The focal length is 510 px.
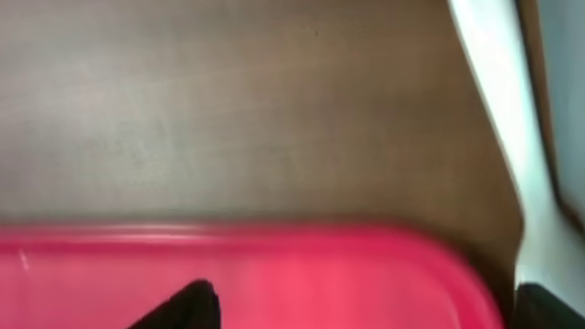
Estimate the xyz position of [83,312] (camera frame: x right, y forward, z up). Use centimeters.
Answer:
(-8.8, 23.8, -6.3)

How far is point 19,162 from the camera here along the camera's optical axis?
24.2 centimetres

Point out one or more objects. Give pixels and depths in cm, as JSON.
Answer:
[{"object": "white plastic utensil", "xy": [503, 89], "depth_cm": 18.3}]

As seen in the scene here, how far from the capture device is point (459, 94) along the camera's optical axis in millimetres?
190

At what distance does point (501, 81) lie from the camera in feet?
0.60

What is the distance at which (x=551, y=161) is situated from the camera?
18.4 centimetres

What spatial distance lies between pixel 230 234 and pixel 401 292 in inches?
2.88

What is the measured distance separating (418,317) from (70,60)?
18.3cm

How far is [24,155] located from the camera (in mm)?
241

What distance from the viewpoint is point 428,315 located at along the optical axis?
0.653ft

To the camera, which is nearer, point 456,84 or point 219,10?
point 456,84

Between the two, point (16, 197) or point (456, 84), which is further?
point (16, 197)

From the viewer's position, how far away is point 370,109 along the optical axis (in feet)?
0.66

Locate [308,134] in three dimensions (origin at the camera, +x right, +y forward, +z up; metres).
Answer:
(0.007, 0.207, 0.012)

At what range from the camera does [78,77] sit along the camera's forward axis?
23.1 cm

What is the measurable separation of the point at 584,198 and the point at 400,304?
8.2 cm

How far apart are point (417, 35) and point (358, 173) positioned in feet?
0.20

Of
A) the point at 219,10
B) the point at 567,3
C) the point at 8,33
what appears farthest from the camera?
the point at 8,33
